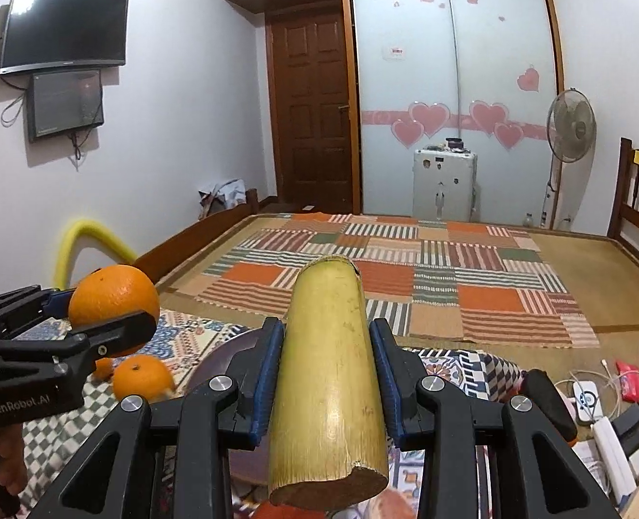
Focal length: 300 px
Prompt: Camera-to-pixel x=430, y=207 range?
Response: 5.5 ft

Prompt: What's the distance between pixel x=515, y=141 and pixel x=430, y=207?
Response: 2.7 ft

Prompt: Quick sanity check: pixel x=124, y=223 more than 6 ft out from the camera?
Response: nope

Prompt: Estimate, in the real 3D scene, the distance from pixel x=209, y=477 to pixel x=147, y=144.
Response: 5.9 ft

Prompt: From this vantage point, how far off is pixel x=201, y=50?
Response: 5.4 ft

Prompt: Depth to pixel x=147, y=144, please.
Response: 4.6 ft

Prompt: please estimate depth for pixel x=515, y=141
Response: 5.3 ft

